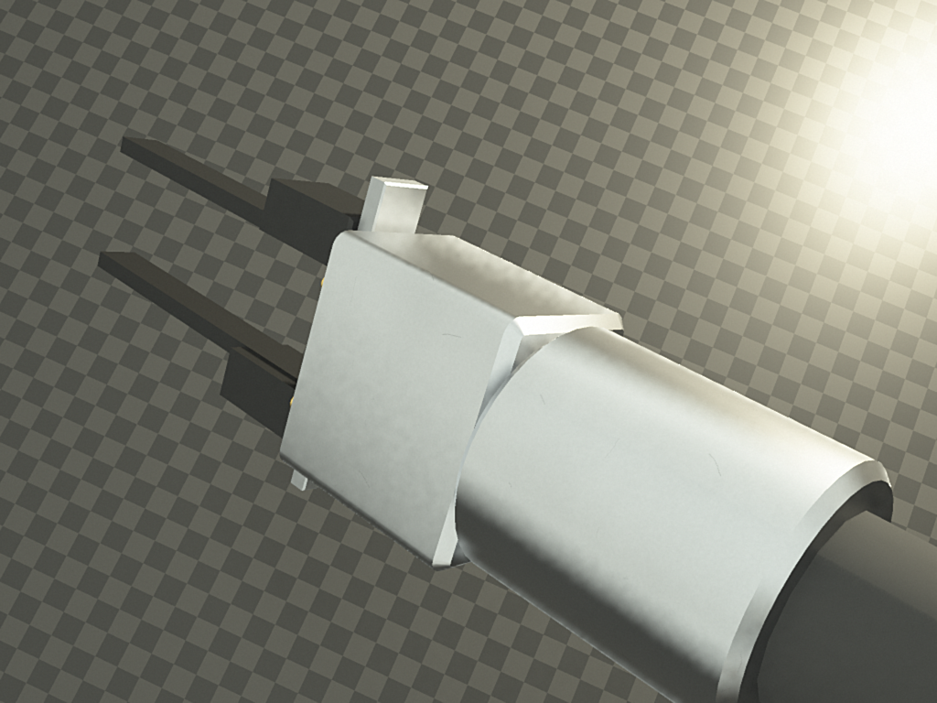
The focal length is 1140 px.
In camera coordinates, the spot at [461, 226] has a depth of 61.7 cm.
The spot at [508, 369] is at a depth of 25.5 cm.
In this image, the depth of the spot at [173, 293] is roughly 36.2 cm.
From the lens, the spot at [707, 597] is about 21.4 cm away.
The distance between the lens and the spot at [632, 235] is 61.6 cm.
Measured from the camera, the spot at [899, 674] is 20.3 cm away.
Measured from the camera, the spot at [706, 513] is 21.8 cm away.
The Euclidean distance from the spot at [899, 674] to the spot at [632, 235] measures 43.1 cm.
